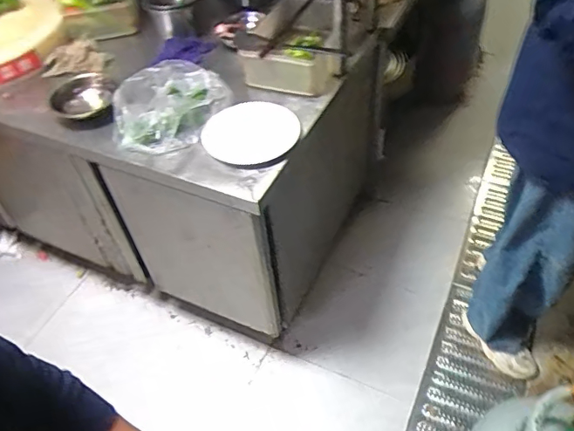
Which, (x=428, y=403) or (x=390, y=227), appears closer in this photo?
(x=428, y=403)

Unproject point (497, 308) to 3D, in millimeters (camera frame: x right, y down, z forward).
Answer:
(599, 264, 1386)

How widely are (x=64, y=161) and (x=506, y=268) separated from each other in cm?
120.3

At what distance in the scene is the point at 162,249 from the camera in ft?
4.76

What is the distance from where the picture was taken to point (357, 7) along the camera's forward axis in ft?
4.92

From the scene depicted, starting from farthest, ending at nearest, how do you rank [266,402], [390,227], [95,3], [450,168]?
[450,168]
[390,227]
[266,402]
[95,3]

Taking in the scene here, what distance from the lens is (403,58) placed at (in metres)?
1.78

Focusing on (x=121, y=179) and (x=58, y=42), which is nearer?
(x=121, y=179)

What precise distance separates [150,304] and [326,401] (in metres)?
0.74

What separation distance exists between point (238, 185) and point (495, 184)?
154.2 centimetres

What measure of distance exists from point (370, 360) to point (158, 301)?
796mm

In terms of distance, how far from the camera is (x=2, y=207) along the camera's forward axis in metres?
1.86

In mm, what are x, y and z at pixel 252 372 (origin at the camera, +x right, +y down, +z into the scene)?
(-112, 512, 1586)

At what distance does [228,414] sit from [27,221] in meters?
1.03

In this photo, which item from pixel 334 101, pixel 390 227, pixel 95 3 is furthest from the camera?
pixel 390 227

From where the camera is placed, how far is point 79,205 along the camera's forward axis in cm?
149.1

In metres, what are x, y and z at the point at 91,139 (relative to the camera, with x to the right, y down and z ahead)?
(-0.470, -0.183, 1.169)

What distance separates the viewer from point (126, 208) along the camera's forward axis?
4.469 feet

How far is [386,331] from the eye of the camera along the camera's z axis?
1.69 m

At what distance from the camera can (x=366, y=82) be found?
1610 millimetres

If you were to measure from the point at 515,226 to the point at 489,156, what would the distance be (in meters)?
1.18

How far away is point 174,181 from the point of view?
1123mm

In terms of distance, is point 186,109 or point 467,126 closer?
point 186,109
